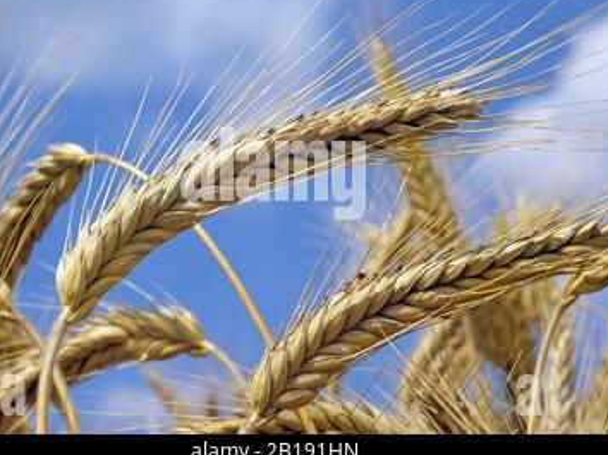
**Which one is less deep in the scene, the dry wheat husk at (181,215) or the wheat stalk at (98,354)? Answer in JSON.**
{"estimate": "dry wheat husk"}

